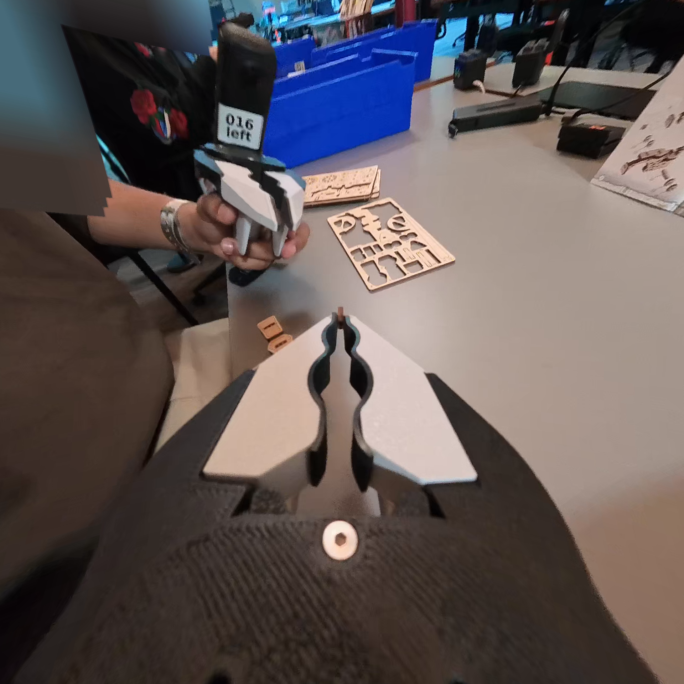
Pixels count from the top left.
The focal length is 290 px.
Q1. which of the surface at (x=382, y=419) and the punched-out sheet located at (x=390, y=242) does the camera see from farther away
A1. punched-out sheet located at (x=390, y=242)

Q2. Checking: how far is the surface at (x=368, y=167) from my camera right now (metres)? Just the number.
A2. 0.441

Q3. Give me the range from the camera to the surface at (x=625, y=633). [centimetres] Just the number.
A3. 11.7

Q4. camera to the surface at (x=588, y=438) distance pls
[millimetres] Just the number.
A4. 162

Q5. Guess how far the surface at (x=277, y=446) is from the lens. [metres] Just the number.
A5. 0.070

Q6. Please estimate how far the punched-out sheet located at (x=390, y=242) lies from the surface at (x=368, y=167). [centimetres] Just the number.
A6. 20.0

